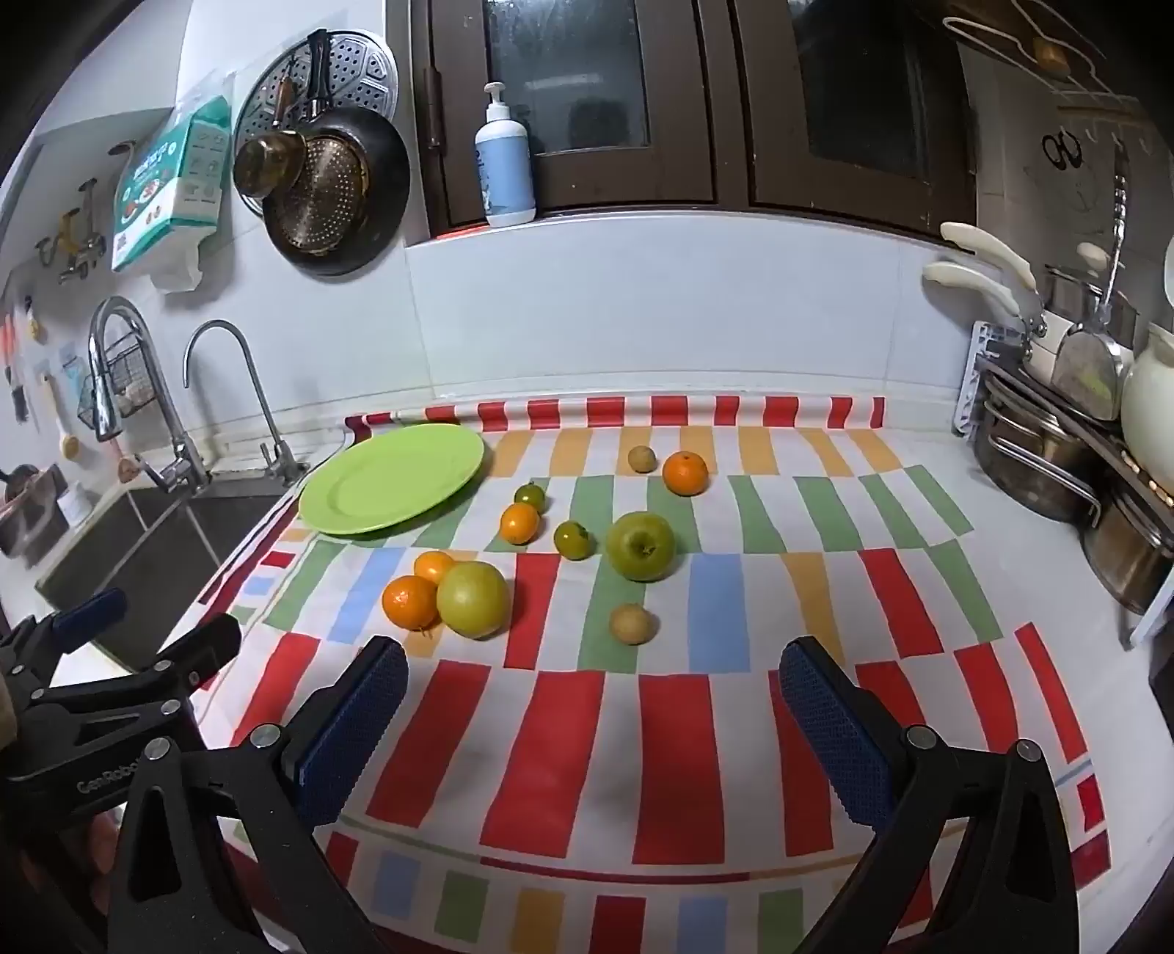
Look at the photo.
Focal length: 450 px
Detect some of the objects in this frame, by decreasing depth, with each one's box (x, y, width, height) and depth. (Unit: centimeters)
1. metal faucet: [183, 318, 123, 168]; 52.2 cm
2. green plate: [299, 423, 185, 113]; 47.4 cm
3. small brown round fruit: [627, 445, 30, 28]; 43.9 cm
4. orange fruit: [662, 451, 47, 45]; 39.6 cm
5. orange fruit: [499, 503, 41, 42]; 36.0 cm
6. black frying pan: [262, 29, 149, 247]; 34.5 cm
7. green apple: [554, 520, 39, 41]; 34.0 cm
8. orange fruit: [413, 550, 43, 36]; 31.7 cm
9. green apple: [605, 511, 72, 71]; 30.8 cm
10. orange fruit: [381, 575, 56, 55]; 28.4 cm
11. green apple: [437, 561, 74, 78]; 27.2 cm
12. small brown round fruit: [609, 604, 48, 42]; 27.1 cm
13. striped tablecloth: [203, 396, 906, 558]; 21.1 cm

